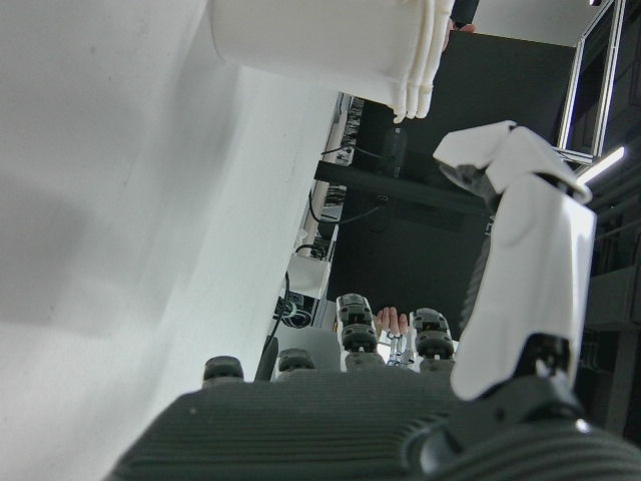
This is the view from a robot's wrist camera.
Prompt: Depth to the spot at column 582, row 273, please. I need it in cm. A rough figure will do.
Response: approx. 10 cm

Prompt: is the spot at column 340, row 260 further away than 30 cm from cam
Response: yes

Prompt: From this vantage point, how far off is the spot at column 35, row 428 (cm)? A rough figure will do.
Response: approx. 19 cm

Prompt: Estimate the distance between the camera and the spot at column 389, row 379. I need it in cm. A rough figure will do.
Response: approx. 12 cm

